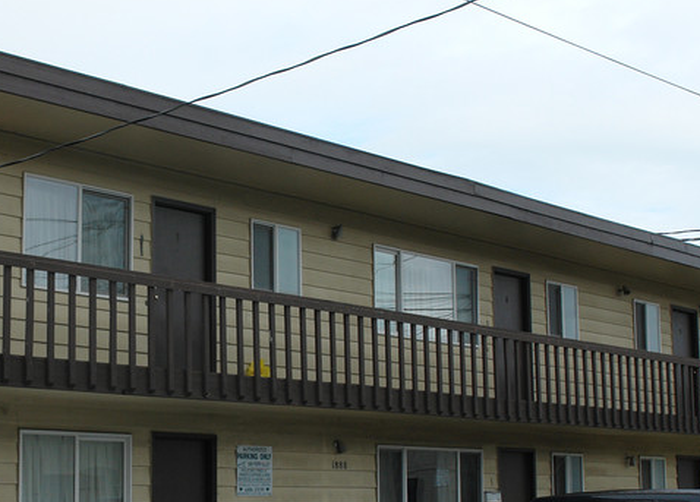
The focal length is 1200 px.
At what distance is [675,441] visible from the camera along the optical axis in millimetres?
23656

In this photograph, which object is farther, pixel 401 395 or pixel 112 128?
pixel 401 395

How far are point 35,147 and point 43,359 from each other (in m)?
2.88

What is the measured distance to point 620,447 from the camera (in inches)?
886

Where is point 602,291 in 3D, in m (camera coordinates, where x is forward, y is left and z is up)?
(22.83, -4.63, -0.78)

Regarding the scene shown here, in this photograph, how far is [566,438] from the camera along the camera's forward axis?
21125 mm

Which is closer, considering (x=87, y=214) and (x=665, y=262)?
(x=87, y=214)

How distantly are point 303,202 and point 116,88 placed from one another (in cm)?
449

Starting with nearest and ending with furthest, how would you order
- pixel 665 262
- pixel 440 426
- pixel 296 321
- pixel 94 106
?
pixel 94 106
pixel 296 321
pixel 440 426
pixel 665 262

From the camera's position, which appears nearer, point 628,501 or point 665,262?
point 628,501

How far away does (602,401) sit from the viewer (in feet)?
64.5

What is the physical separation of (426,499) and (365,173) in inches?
212

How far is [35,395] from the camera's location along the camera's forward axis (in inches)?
498

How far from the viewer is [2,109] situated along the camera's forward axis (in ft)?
40.3

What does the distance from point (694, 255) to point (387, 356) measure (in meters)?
9.19

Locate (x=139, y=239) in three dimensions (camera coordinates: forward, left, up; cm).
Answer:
(1429, 252, 15)

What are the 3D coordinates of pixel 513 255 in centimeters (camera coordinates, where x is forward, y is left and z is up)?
(2076, -273, -9)

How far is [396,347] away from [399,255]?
6.35 ft

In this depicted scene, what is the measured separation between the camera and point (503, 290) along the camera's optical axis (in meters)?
20.7

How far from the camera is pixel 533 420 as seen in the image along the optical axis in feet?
59.4

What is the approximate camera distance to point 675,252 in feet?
73.1

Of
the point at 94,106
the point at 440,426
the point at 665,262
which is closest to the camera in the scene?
the point at 94,106

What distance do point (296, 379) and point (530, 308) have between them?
7291 mm
